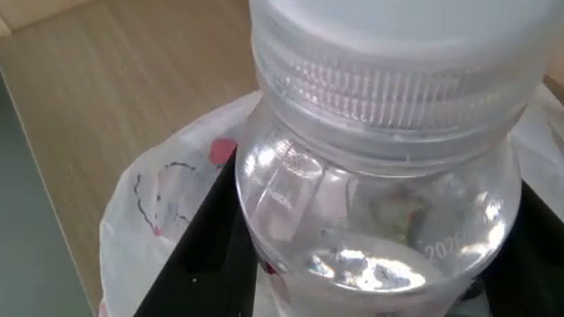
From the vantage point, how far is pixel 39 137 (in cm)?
43.5

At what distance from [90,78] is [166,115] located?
0.113 metres

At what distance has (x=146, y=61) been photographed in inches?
18.79

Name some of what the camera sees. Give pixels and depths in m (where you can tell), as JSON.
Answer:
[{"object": "shopping bag", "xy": [165, 194], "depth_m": 0.299}, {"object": "water bottle", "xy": [381, 181]}]

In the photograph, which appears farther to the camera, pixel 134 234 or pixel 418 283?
pixel 134 234

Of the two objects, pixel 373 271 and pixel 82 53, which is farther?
pixel 82 53

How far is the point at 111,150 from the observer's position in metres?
0.414

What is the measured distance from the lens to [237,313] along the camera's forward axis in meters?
0.081

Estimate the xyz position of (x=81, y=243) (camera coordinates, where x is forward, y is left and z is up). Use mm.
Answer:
(362, 169, -73)

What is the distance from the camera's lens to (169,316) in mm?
75

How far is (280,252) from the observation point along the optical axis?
0.080m

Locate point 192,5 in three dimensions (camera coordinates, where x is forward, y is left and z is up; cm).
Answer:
(52.6, 11.0, 19.2)

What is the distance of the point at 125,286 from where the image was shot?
0.816ft

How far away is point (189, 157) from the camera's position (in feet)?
1.004

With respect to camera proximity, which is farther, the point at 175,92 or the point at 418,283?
the point at 175,92

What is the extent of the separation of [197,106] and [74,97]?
13.9 centimetres

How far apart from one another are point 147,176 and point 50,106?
0.234 meters
